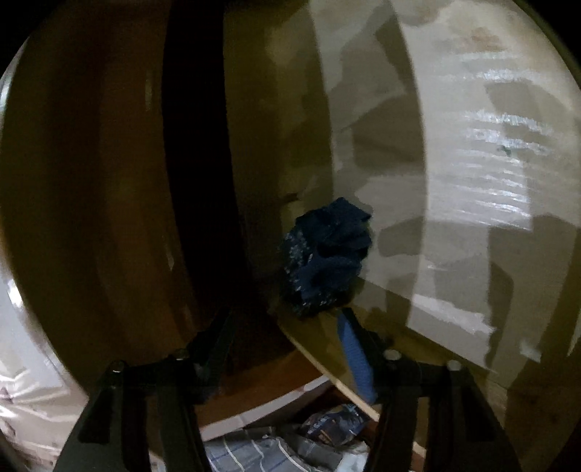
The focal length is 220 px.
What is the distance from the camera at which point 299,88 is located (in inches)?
4.95

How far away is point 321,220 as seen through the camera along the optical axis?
125 millimetres

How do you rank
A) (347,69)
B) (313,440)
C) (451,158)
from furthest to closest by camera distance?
(313,440) → (347,69) → (451,158)

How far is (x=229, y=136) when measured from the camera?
190 millimetres

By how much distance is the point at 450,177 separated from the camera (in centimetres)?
6.7

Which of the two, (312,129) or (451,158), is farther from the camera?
(312,129)

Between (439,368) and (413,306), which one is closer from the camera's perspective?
(439,368)

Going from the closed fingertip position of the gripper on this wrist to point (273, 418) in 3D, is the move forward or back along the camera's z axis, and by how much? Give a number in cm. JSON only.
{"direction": "forward", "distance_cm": 58.3}

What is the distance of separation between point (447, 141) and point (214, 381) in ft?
0.433

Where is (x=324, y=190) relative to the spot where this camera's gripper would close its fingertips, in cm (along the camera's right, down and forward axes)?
(2.4, -7.3, 0.7)

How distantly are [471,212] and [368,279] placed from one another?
72 mm

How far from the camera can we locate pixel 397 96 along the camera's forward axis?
0.073m

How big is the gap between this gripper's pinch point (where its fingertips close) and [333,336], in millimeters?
39

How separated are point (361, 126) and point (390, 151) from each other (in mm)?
22

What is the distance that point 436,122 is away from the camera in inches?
2.49

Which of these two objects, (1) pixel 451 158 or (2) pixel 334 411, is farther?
(2) pixel 334 411

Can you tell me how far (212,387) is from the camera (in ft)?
0.231

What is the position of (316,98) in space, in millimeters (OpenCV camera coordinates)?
(18, -96, 117)

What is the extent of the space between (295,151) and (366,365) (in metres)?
0.142

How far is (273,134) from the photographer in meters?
0.165

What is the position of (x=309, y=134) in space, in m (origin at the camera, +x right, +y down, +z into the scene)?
(0.015, -0.077, 0.134)

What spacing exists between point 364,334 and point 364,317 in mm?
44

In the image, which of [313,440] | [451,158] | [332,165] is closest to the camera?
[451,158]

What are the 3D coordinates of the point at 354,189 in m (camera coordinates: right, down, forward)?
(0.037, -0.033, 0.115)

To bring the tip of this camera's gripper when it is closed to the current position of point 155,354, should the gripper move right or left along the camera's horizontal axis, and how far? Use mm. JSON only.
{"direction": "left", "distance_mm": 86}

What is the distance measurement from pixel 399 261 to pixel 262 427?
39.41 inches

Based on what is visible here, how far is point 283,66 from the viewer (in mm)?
131
